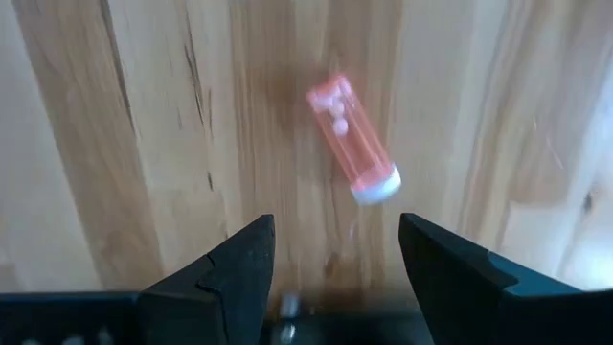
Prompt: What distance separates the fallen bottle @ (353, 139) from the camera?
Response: 17.3 cm

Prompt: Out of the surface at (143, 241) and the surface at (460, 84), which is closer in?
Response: The surface at (460, 84)

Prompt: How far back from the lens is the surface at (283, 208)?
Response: 18.8 cm

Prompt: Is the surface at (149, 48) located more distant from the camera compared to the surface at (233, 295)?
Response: Yes

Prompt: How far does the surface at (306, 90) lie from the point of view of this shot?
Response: 16.3 cm

